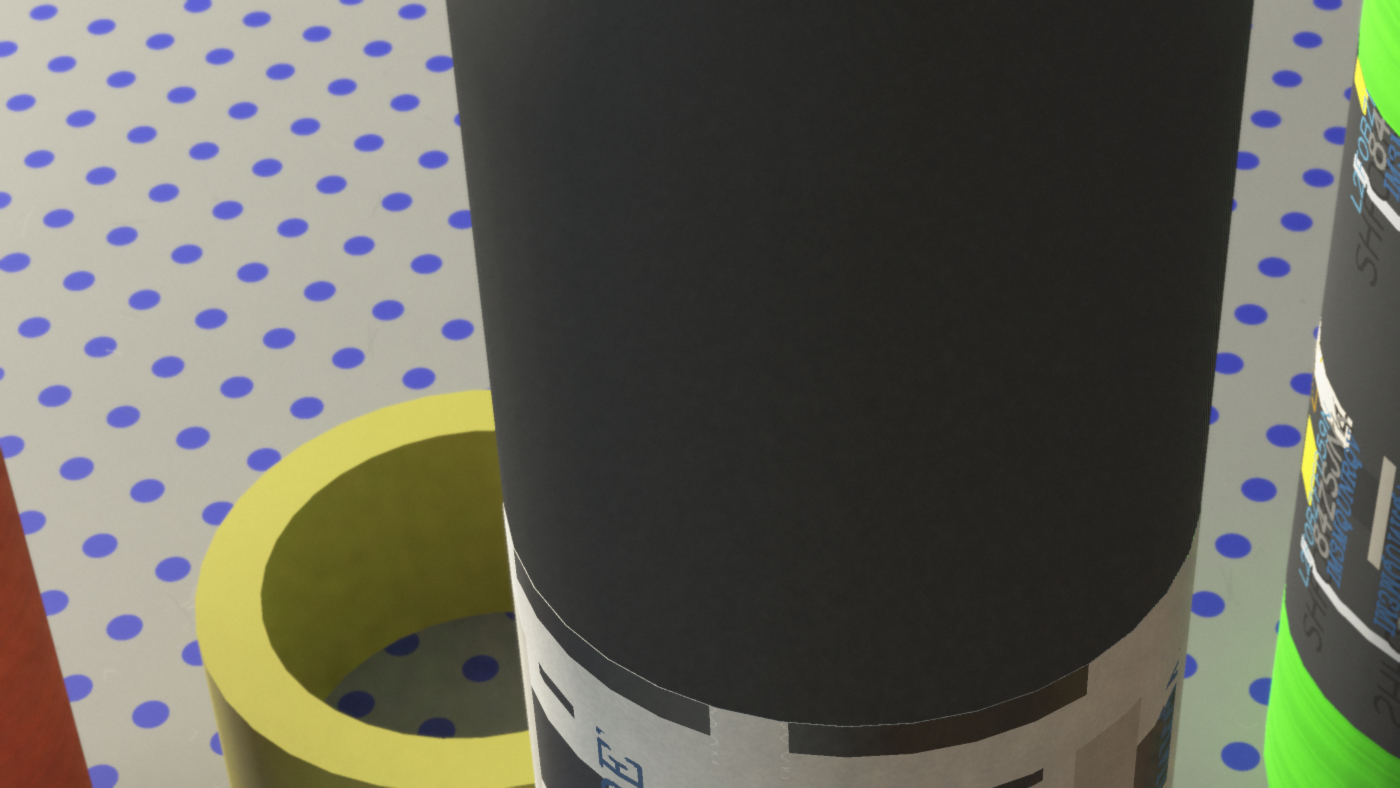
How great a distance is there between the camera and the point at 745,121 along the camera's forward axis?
0.923 feet

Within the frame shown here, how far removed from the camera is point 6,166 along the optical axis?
68.2 cm

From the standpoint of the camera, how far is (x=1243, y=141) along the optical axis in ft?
2.199

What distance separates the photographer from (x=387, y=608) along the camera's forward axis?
0.554m

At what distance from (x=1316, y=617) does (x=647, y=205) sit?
0.228 meters

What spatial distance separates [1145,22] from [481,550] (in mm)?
288

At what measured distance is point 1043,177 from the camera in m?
0.285

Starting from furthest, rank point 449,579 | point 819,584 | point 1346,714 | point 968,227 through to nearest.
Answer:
point 449,579, point 1346,714, point 819,584, point 968,227

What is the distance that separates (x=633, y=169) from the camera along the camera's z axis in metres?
0.287

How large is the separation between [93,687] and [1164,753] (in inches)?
9.97

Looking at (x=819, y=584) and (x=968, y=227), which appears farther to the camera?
(x=819, y=584)

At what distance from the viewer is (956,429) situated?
0.304 meters

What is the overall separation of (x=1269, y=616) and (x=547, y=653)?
238 mm

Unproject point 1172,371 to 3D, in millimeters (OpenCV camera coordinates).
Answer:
(52, -2, 319)

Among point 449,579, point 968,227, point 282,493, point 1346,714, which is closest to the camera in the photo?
point 968,227

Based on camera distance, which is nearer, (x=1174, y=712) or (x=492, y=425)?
(x=1174, y=712)

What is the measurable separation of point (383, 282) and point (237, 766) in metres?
0.170

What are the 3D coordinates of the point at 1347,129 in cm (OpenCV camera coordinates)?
(9.8, -4.0, 43.9)

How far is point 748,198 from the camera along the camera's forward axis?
11.17 inches

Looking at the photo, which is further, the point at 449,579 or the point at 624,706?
the point at 449,579

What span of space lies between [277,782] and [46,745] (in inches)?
1.54

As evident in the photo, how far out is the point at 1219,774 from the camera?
0.527 metres

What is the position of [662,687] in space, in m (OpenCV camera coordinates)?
(-0.004, 0.034, 0.338)
